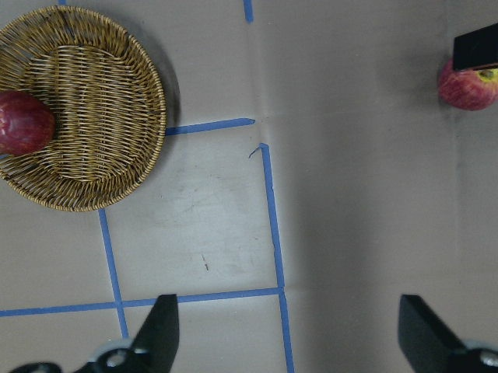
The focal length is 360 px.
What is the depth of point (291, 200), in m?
0.487
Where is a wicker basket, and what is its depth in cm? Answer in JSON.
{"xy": [70, 56], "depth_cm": 46.4}
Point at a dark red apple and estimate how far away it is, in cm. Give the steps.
Position in the image: (26, 120)
Endpoints: (27, 93), (27, 153)
Span in pixels = 153 − 93 = 60 px
Physical span ≈ 7.4 cm
Depth = focal length × physical span / span in pixels = 360 × 7.4 / 60 = 44.4 cm
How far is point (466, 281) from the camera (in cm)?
49.5
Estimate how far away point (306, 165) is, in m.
0.477
